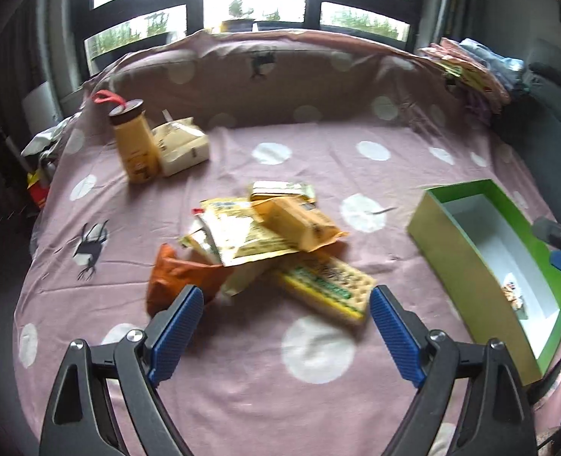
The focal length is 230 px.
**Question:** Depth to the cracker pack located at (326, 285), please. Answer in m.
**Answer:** 0.221m.

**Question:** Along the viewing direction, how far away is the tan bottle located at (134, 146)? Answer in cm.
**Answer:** 30.4cm.

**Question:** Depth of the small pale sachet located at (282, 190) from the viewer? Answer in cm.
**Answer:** 31.7cm.

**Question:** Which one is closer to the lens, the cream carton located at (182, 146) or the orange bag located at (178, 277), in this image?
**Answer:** The orange bag.

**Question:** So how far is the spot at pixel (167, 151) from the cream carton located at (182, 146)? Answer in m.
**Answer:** 0.026m.

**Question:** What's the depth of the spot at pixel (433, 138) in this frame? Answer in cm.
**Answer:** 46.8cm.

